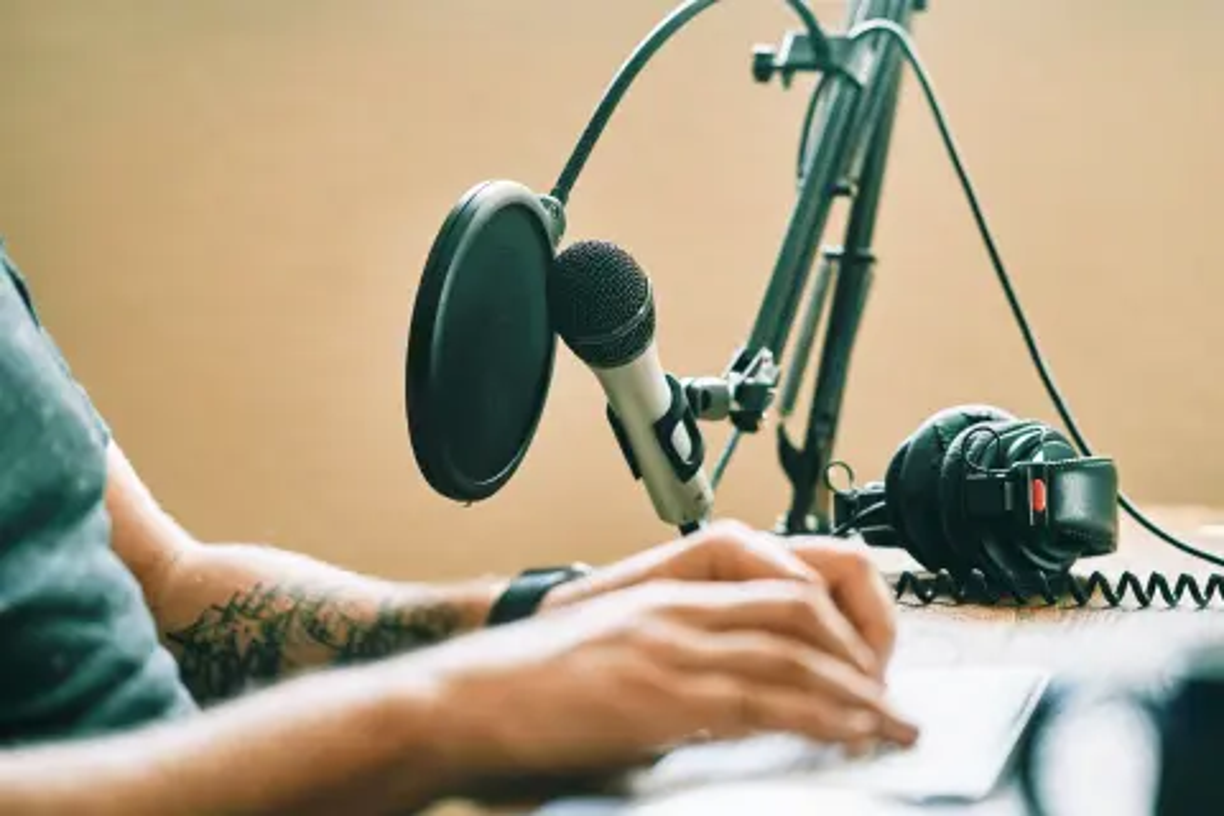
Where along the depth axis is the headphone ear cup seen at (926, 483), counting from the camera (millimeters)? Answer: about 1213 millimeters
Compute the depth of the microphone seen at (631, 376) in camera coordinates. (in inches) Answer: about 43.2 inches
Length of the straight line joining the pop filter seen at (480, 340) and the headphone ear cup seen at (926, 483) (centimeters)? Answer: about 32.1 centimeters
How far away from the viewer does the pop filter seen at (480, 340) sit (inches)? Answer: about 40.3 inches
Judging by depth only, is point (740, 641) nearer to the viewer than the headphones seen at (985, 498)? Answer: yes
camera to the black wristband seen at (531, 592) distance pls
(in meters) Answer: about 1.045 meters
